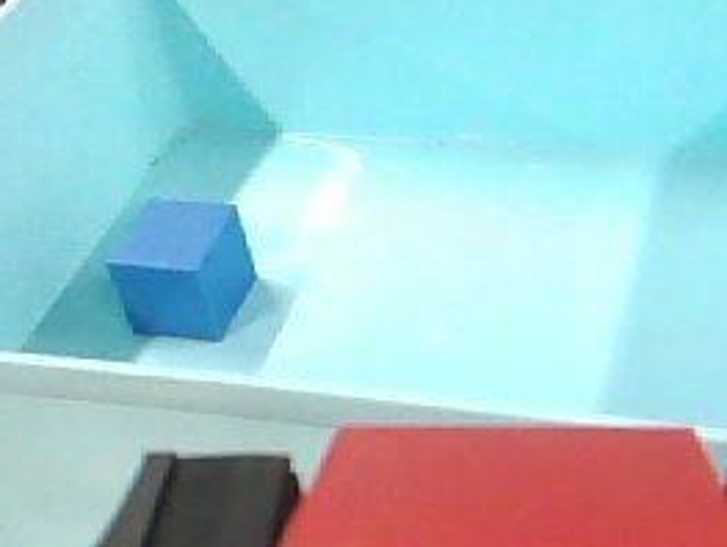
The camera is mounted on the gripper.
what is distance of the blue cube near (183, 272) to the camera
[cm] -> 47.1 cm
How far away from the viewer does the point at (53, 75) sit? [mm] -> 504 mm
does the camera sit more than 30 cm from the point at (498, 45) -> Yep
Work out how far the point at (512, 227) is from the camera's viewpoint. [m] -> 0.507 m
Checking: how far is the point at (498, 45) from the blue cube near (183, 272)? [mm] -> 149 mm
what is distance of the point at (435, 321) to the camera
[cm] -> 47.7 cm
